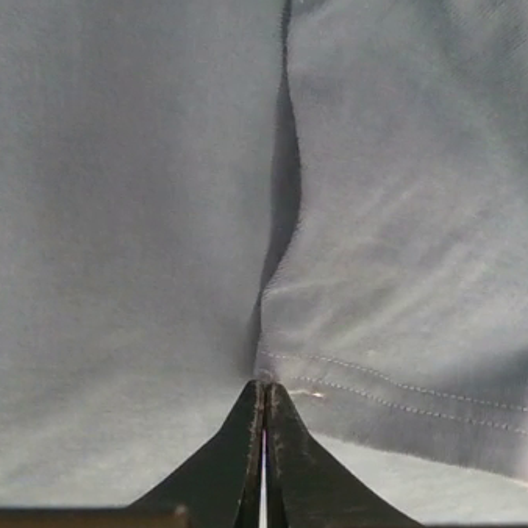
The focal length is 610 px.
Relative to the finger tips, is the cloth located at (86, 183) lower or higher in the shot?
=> higher
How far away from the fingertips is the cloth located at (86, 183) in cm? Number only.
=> 6.6
